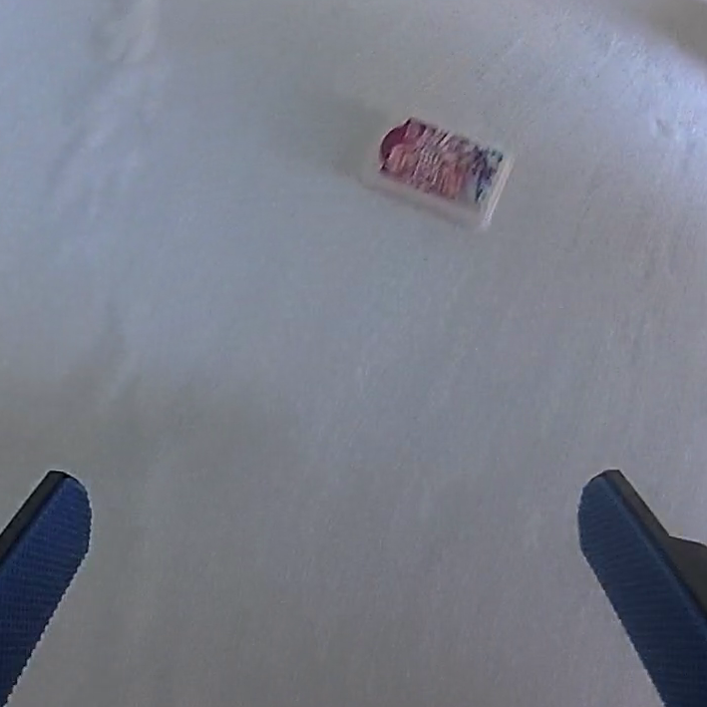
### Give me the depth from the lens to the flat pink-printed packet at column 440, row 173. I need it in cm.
19.3 cm

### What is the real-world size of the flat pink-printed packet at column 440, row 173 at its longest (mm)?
43 mm

